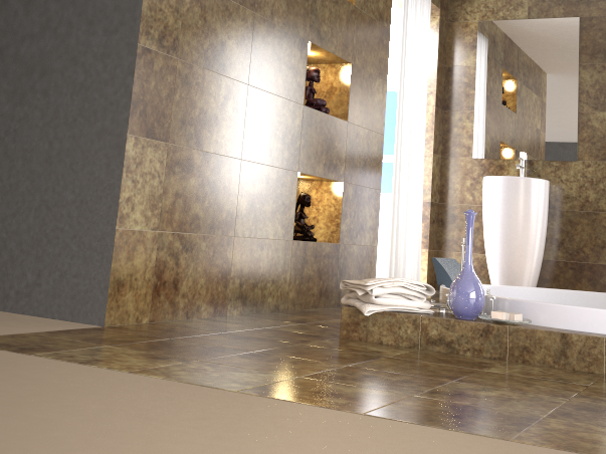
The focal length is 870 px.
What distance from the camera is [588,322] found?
10.7ft

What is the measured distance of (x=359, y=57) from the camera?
206 inches

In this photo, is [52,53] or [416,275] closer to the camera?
[52,53]

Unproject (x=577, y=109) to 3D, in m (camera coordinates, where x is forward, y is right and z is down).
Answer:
(6.28, 2.00, -0.85)

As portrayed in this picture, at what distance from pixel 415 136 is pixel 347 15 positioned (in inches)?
51.0

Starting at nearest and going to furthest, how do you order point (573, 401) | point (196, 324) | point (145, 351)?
point (573, 401), point (145, 351), point (196, 324)

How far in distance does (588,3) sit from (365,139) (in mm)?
2232

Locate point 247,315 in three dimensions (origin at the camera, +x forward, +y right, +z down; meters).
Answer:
(4.19, -0.26, 0.40)

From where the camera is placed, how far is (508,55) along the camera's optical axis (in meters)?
6.52

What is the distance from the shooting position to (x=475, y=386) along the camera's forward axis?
103 inches

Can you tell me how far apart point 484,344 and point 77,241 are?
1574 mm

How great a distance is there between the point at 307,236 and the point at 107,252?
67.0 inches

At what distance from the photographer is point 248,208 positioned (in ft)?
13.7

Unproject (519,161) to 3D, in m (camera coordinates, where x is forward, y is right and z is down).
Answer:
(6.47, 1.60, -0.49)

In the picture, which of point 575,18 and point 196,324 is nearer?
point 196,324

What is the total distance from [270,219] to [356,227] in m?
1.07

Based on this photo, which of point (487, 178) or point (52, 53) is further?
point (487, 178)

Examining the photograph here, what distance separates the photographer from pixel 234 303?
4.14 m

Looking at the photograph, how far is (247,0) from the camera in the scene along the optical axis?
159 inches

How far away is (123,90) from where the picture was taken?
11.0 feet

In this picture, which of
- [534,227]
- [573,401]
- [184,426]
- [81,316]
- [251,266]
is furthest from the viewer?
[534,227]

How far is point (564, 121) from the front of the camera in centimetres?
632

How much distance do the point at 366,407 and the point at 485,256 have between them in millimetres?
4575
